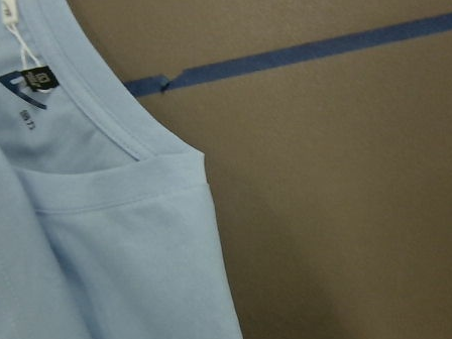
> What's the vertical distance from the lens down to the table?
22.3 centimetres
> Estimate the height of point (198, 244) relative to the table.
2.6 centimetres
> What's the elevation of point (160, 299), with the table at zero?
2.2 centimetres
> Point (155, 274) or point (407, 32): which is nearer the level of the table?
point (407, 32)
